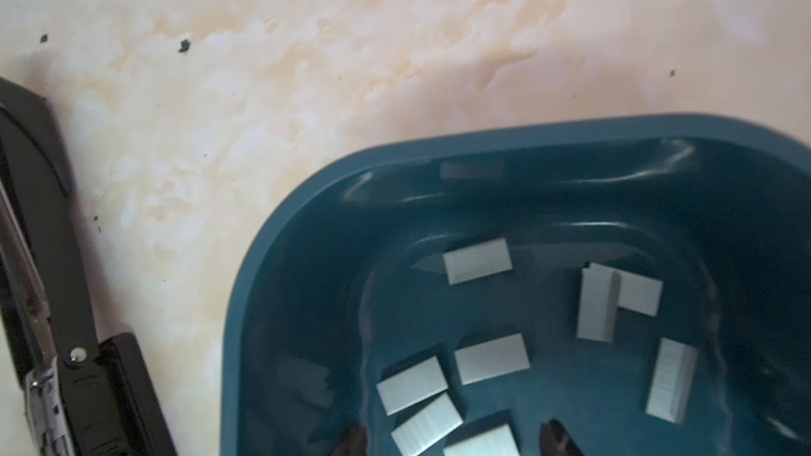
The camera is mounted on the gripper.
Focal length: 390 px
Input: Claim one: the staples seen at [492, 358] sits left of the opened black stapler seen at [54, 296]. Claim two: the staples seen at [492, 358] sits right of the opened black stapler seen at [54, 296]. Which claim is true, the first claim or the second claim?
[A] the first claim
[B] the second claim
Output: B
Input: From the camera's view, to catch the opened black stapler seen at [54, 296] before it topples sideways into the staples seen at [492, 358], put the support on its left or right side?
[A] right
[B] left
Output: A
